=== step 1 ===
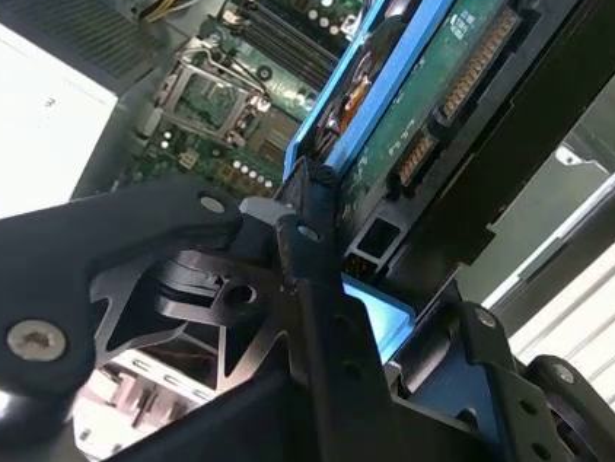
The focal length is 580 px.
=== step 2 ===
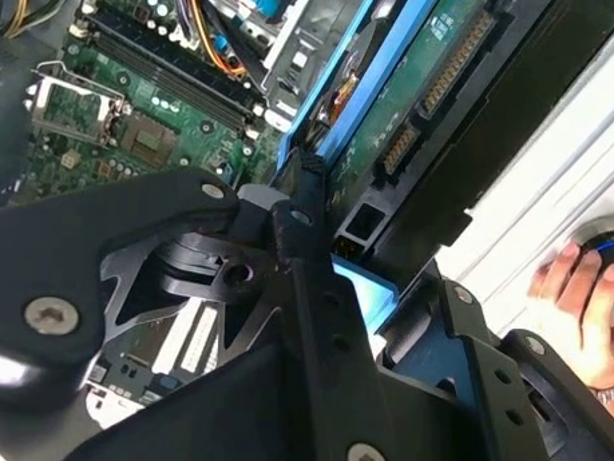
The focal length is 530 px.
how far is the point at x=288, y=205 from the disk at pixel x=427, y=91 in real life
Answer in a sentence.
In the real scene, the disk at pixel x=427, y=91 and the point at x=288, y=205 are separated by 39 mm, point to point.

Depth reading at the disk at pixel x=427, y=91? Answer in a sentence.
Looking through the camera, the disk at pixel x=427, y=91 is about 110 mm away.

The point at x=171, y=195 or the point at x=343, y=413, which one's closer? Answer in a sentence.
Weighing the point at x=343, y=413 against the point at x=171, y=195 for camera distance, the nearer is the point at x=343, y=413.

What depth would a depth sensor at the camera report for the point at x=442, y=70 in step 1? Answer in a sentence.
The point at x=442, y=70 in step 1 appears at a camera distance of 117 mm.

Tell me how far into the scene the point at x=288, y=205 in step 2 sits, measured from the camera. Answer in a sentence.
Measured from the camera, the point at x=288, y=205 in step 2 is 120 mm away.

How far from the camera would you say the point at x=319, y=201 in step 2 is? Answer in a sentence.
The camera sees the point at x=319, y=201 in step 2 at a depth of 129 mm.

